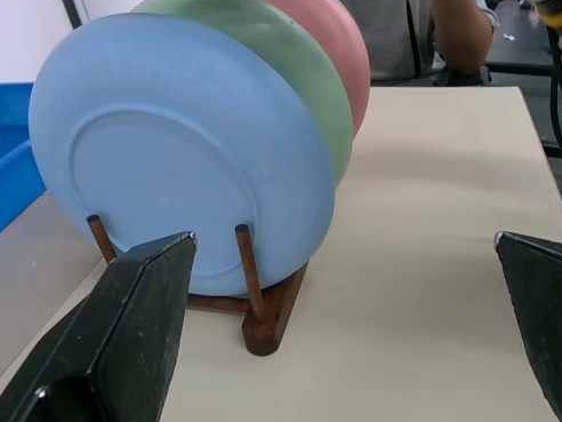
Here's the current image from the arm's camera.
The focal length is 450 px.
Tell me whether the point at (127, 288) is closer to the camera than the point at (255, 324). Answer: yes
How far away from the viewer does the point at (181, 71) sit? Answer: 8.6 inches from the camera.
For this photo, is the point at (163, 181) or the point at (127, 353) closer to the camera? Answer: The point at (127, 353) sits closer.
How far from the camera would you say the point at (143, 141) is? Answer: Maybe 9.7 inches.
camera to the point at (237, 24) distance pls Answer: Looks like 9.5 inches.
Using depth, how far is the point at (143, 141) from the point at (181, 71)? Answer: Somewhere around 1.9 inches.
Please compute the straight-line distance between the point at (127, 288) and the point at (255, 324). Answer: I get 8.9 inches.
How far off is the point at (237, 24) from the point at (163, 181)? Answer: 3.7 inches or so.
